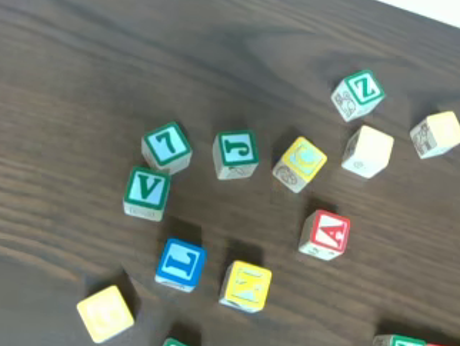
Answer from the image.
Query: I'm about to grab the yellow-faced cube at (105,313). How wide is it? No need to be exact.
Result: around 3 cm
